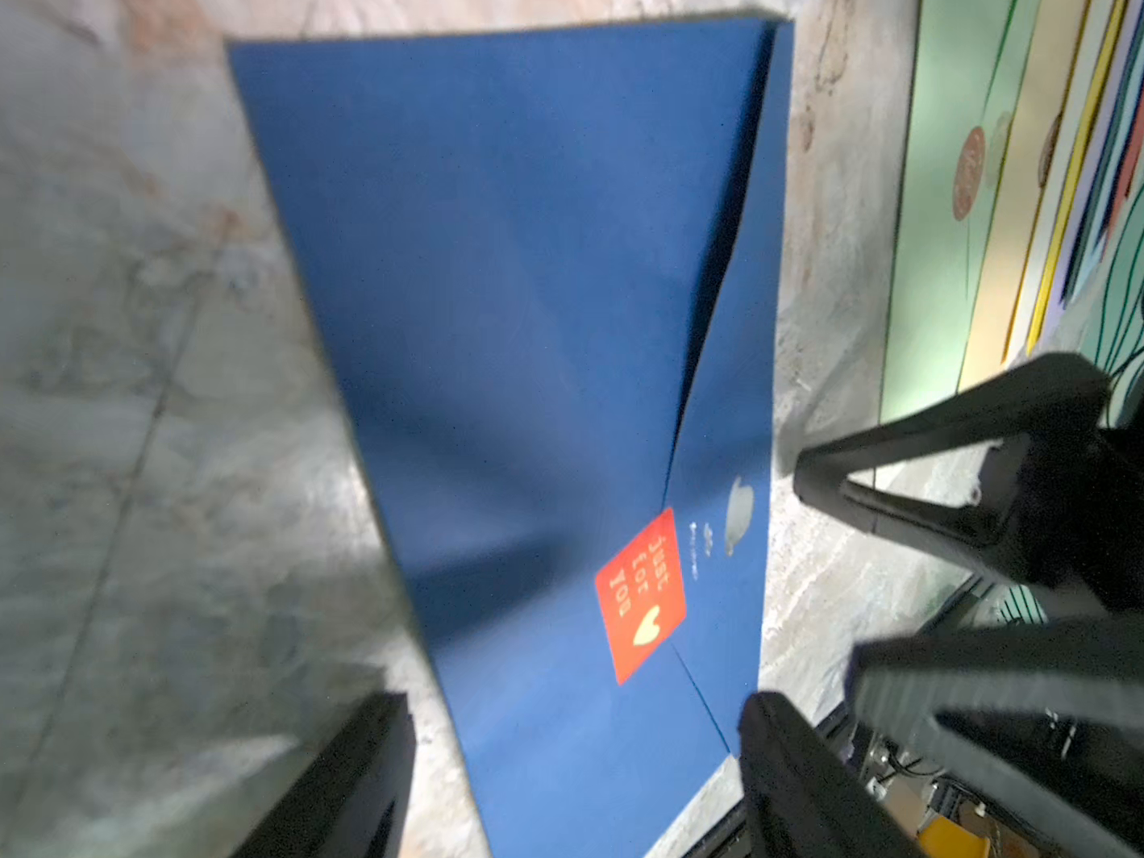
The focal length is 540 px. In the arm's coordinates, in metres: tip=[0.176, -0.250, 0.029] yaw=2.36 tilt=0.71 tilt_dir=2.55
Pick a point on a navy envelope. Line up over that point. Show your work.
Navy envelope: at (527, 190)
Going straight down, the gripper lands at: (504, 640)
Offset right in the picture ≈ 0.007 m
Offset up in the picture ≈ 0.081 m
Picture right, in the arm's axes = (cos(yaw), sin(yaw)) = (cos(2.36), sin(2.36)) = (-0.710, 0.704)
Picture up, in the arm's axes = (-sin(yaw), cos(yaw)) = (-0.704, -0.710)
Move = offset right * picture right + offset up * picture up = 0.007 * (-0.710, 0.704) + 0.081 * (-0.704, -0.710) = (-0.062, -0.053) m
Target = tip + move = (0.176, -0.250) + (-0.062, -0.053) = (0.114, -0.303) m
Length of the move = sqrt((-0.062)^2 + (-0.053)^2) = 0.082 m
Lined up before the move (within 0.02 m)? 0.082 >= 0.02, so no
